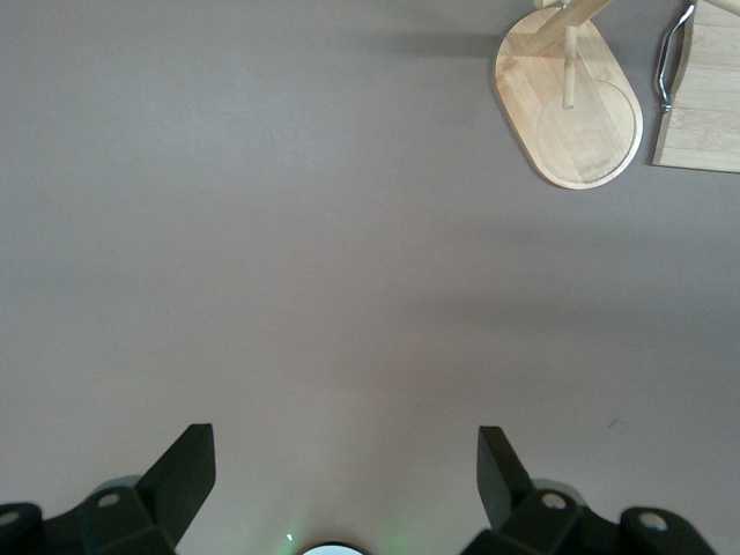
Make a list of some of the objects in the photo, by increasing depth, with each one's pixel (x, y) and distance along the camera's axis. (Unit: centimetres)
1. wooden board with handle: [701, 130], 52.9 cm
2. wooden board with handle: [587, 145], 54.3 cm

